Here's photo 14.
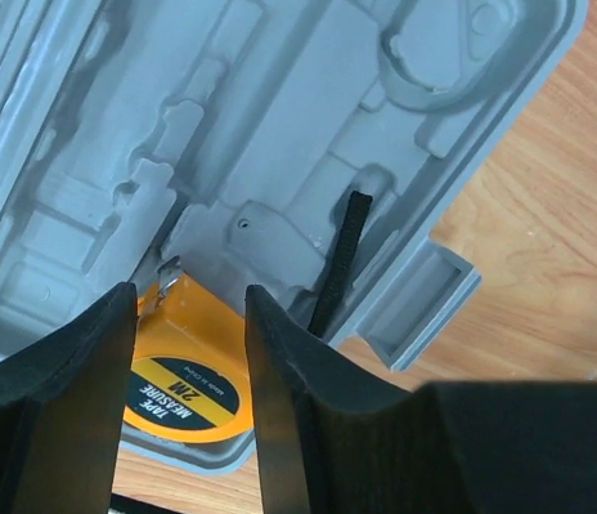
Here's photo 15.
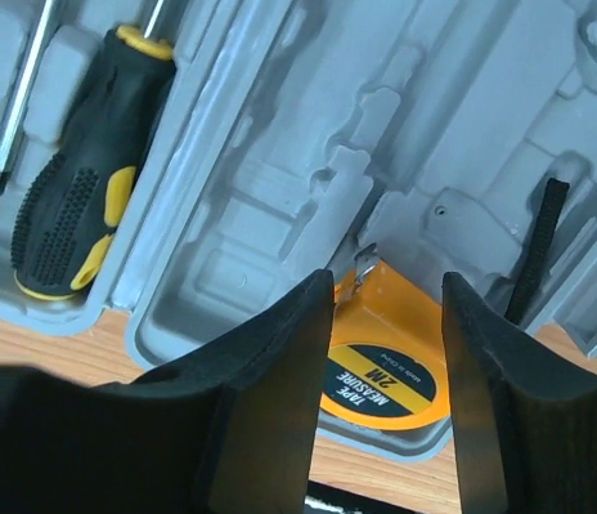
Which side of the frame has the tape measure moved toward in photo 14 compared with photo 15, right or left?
left

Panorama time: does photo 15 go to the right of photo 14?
no

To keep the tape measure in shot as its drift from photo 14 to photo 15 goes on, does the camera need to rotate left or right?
right

